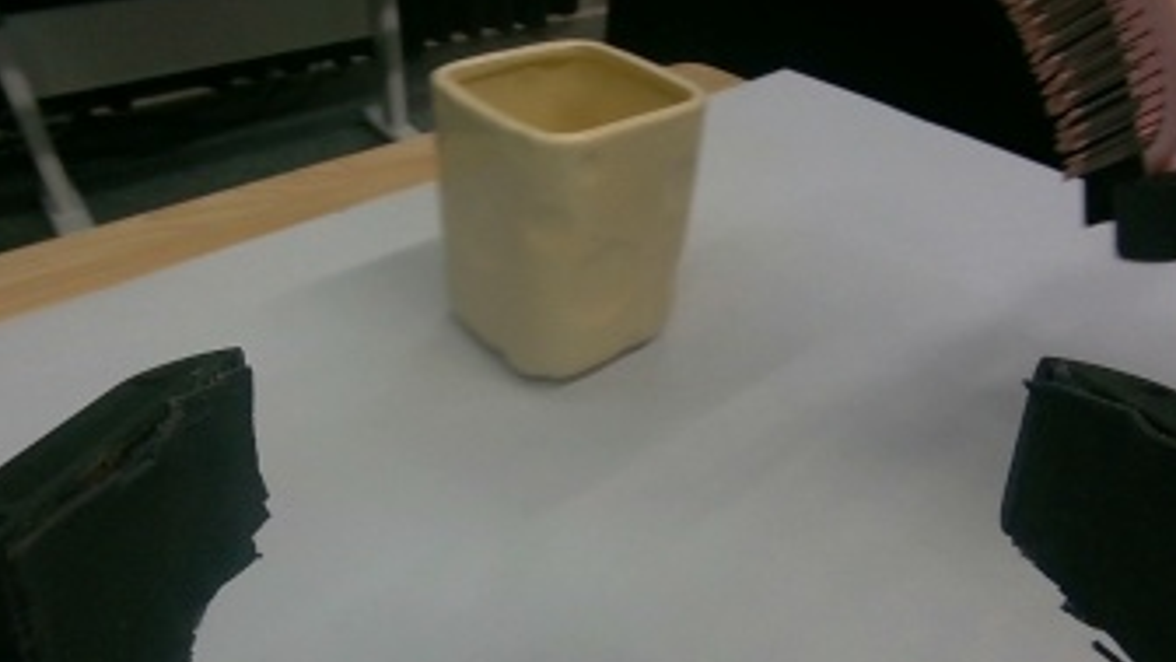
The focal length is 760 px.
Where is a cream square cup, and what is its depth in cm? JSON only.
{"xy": [579, 285], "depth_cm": 28.1}
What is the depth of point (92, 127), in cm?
177.4
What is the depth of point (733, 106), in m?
0.557
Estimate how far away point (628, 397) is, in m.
0.314
